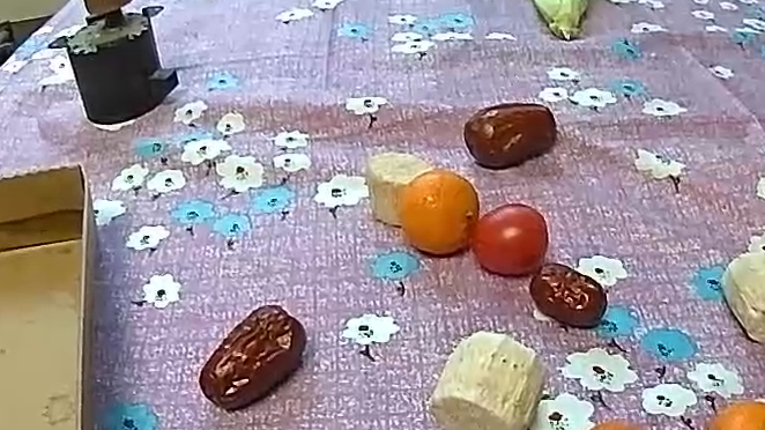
Which way should the gripper drift, left or right, to bump into the red tomato at (511, 234)?
=> right
Say someone nudges the red tomato at (511, 234) straight away from the middle of the picture. Would it slide right or left?
=> right
